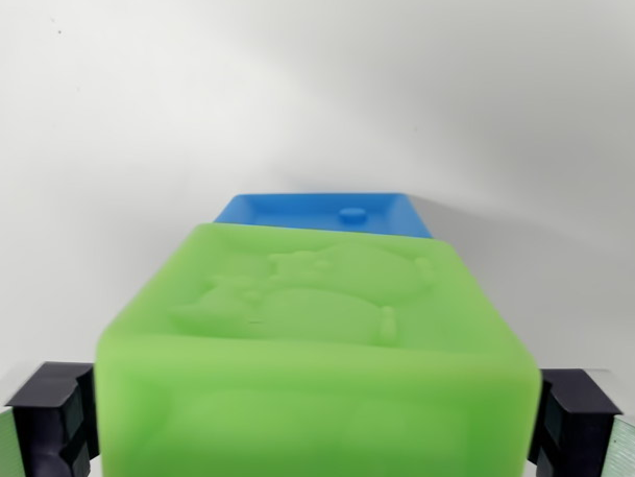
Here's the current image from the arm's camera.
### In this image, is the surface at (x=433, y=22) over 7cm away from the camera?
yes

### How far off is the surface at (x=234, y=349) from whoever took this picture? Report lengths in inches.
2.7

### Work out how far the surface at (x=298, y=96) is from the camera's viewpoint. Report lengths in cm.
15.8

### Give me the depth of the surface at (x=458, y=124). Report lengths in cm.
15.9

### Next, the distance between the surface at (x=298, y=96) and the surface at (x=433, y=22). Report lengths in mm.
44

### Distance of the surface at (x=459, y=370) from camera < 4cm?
no

